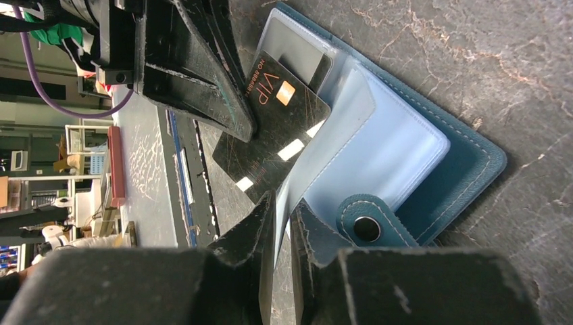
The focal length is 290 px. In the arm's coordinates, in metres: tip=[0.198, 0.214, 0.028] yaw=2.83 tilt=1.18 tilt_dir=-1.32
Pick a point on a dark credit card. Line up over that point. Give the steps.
Dark credit card: pixel (291, 112)
Spot straight below the gripper: (316, 193)
Offset right in the picture: about -0.002 m
Offset up in the picture: about 0.045 m
Picture right, in the arm's axes = (cos(yaw), sin(yaw)) = (cos(2.83), sin(2.83)) = (-0.952, 0.307)
Picture up, in the arm's axes = (-sin(yaw), cos(yaw)) = (-0.307, -0.952)
Move = offset right * picture right + offset up * picture up = -0.002 * (-0.952, 0.307) + 0.045 * (-0.307, -0.952) = (-0.012, -0.043) m
Target = tip + move = (0.198, 0.214) + (-0.012, -0.043) = (0.186, 0.171) m
Length of the move = sqrt((-0.012)^2 + (-0.043)^2) = 0.045 m
Already lined up (within 0.02 m)? 0.045 >= 0.02, so no
